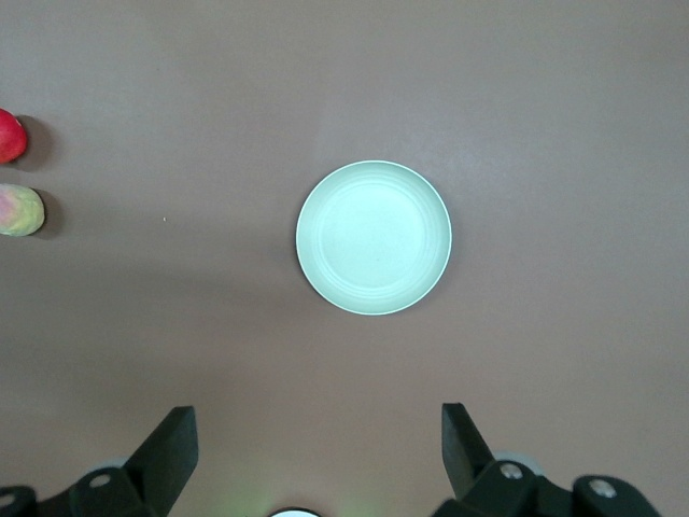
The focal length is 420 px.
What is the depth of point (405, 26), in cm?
57.5
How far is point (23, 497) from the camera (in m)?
0.097
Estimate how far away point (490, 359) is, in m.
0.646
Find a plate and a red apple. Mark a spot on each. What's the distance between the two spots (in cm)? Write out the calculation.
Plate: at (374, 231), depth ≈ 61.6 cm
Red apple: at (13, 135), depth ≈ 57.6 cm
Gap across the image ≈ 52.2 cm
Depth gap = 61.6 − 57.6 = 4.0 cm
Total distance = √(gap across the image² + depth gap²) = √(52.2² + 4.0²) = 52.4 cm
